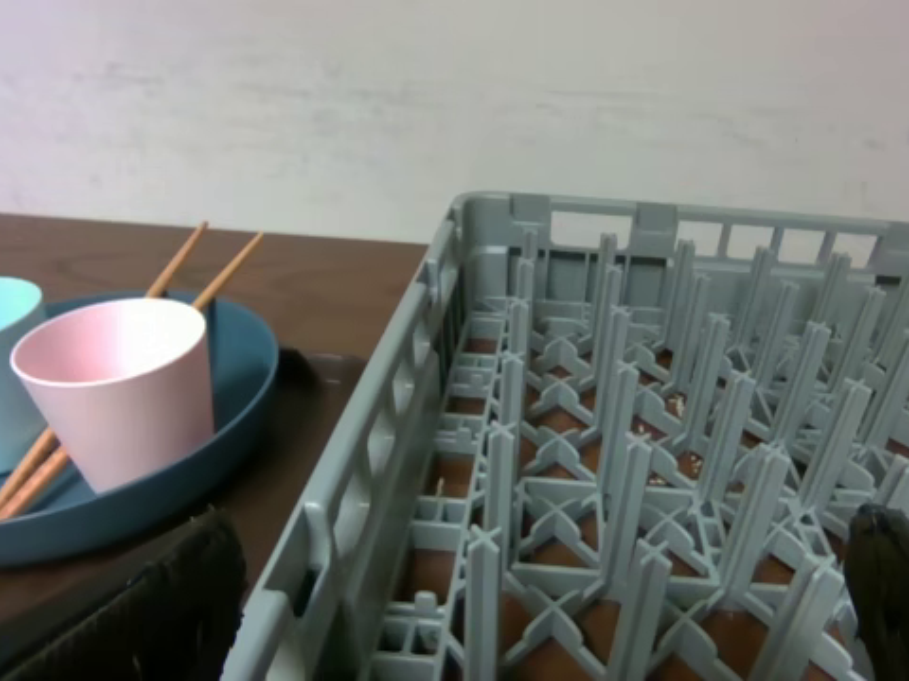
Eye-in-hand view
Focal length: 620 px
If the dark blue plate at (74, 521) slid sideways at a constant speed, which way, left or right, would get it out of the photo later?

Right.

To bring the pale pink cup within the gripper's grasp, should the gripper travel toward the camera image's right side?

No.

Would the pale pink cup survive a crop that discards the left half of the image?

No.

